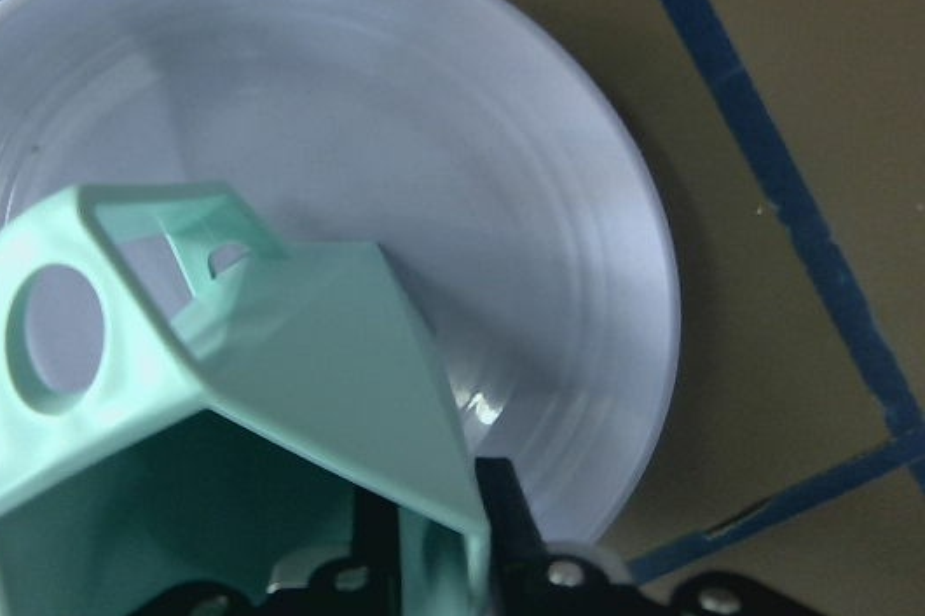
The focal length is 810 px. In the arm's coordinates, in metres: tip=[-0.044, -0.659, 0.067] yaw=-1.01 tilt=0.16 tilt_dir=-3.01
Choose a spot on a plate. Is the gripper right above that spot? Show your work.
Plate: pixel (322, 68)
Spot straight below the gripper: (434, 509)
Error right in the image ≈ -0.027 m
Error up in the image ≈ 0.082 m
Image right, in the arm's axes = (cos(yaw), sin(yaw)) = (cos(-1.01), sin(-1.01)) = (0.532, -0.847)
Image up, in the arm's axes = (-sin(yaw), cos(yaw)) = (0.847, 0.532)
Move = error right × image right + error up × image up = -0.027 × (0.532, -0.847) + 0.082 × (0.847, 0.532) = (0.055, 0.066) m
New position = tip + move = (-0.044, -0.659) + (0.055, 0.066) = (0.011, -0.593) m
Length of the move = √(0.055² + 0.066²) = 0.086 m
Lined up (within 0.02 m)? 0.086 ≥ 0.02, so no
